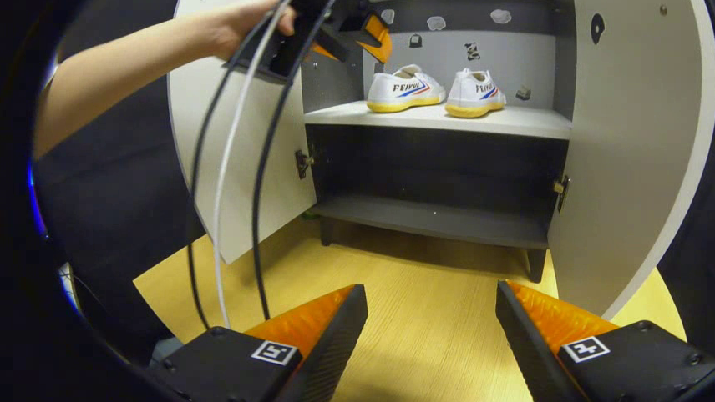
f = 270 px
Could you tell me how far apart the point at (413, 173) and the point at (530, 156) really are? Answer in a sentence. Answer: The 3D distance between the point at (413, 173) and the point at (530, 156) comes to 11.9 in.
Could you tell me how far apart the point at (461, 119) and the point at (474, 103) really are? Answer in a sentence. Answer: The 3D distance between the point at (461, 119) and the point at (474, 103) comes to 1.3 in.
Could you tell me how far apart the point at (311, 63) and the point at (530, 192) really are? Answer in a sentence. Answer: The 3D distance between the point at (311, 63) and the point at (530, 192) comes to 22.0 in.
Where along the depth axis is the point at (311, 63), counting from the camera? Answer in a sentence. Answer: The distance between the lens and the point at (311, 63) is 18.5 in.
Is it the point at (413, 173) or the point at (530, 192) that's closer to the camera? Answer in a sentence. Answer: Depth-wise, of the point at (413, 173) and the point at (530, 192), the nearer is the point at (530, 192).
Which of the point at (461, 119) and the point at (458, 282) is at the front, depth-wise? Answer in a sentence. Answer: Depth-wise, of the point at (461, 119) and the point at (458, 282), the nearer is the point at (461, 119).
